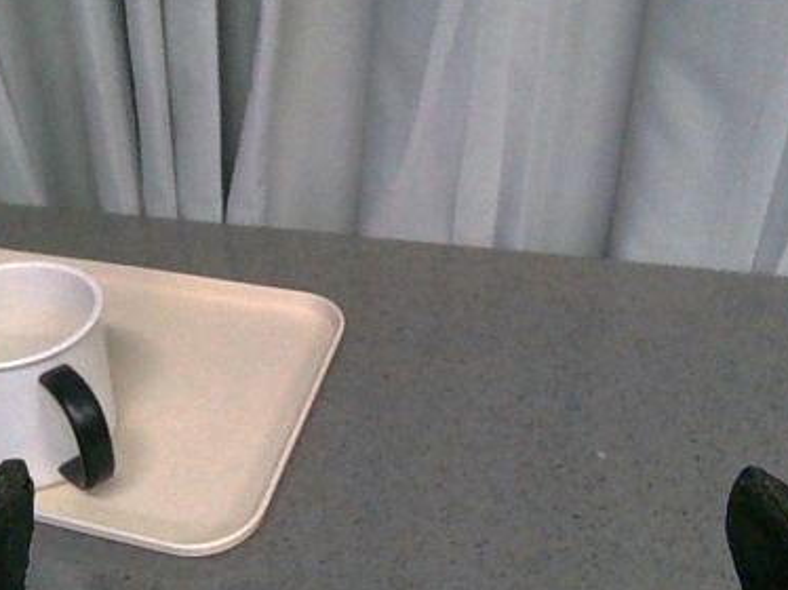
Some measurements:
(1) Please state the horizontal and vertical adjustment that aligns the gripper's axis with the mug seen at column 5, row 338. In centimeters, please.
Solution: 18.0cm left and 18.1cm down
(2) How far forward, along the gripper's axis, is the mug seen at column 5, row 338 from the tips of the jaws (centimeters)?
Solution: 31.6cm
